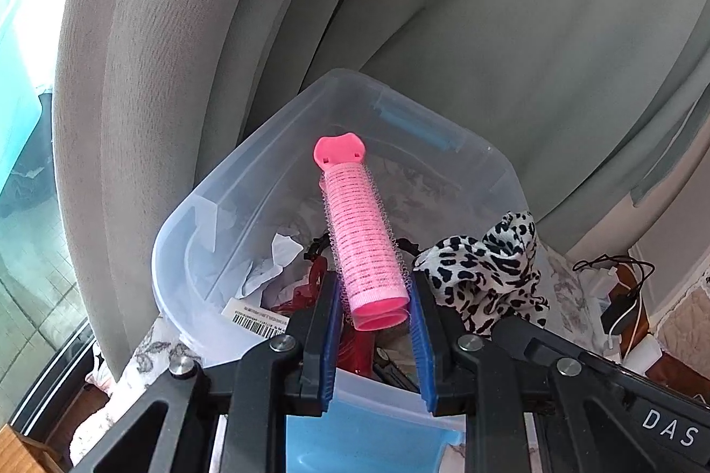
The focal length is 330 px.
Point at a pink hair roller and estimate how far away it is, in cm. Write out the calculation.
Position in the image: (362, 235)
Edges: (331, 239), (387, 224)
Apparent size = √((387 - 331)² + (239 - 224)²) = 58 px
True size ≈ 2.4 cm
Distance from the camera = focal length · true size / apparent size = 330 · 2.4 / 58 = 13.7 cm
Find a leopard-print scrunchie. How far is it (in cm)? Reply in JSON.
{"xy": [486, 273], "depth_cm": 13.9}
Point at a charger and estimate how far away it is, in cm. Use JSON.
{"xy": [620, 300], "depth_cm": 40.0}
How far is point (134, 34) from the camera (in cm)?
10.9
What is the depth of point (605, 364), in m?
0.090
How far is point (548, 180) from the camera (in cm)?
47.8
